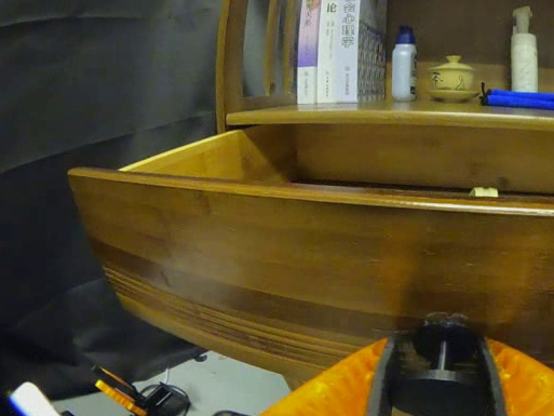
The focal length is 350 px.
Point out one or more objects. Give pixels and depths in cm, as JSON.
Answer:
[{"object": "wooden drawer", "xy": [471, 268], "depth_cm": 11.8}, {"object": "pump bottle", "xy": [524, 52], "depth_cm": 39.6}, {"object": "folded blue cloth", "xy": [535, 98], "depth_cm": 36.1}, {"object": "countertop stand books", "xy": [341, 39], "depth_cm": 45.8}, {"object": "wooden countertop", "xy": [481, 115], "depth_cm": 25.8}, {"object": "round lidded pot", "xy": [451, 79], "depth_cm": 44.4}]

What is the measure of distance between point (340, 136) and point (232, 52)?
0.190 m

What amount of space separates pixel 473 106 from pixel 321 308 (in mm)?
366

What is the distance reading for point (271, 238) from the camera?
0.160m

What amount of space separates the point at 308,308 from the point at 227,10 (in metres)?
0.359

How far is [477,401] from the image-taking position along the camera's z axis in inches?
3.64

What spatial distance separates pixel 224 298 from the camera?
0.195 meters

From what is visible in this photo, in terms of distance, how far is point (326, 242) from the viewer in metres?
0.146

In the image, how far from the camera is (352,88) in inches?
18.81

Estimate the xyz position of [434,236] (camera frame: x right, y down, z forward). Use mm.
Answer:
(58, 12, 121)

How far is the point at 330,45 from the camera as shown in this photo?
1.561 feet

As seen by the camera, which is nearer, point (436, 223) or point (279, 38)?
point (436, 223)

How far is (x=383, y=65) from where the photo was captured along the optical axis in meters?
0.580

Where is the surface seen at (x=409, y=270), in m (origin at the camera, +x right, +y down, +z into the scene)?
(0.051, 0.029, 0.131)

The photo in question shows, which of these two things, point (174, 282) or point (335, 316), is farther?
point (174, 282)

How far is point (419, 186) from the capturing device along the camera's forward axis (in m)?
0.419

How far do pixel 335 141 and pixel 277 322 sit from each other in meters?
0.334

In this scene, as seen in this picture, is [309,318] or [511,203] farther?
[309,318]
